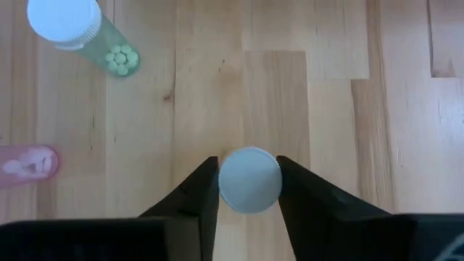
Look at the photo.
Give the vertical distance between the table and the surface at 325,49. It's 0.0 inches up.
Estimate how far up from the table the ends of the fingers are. I'd estimate 1.8 inches.
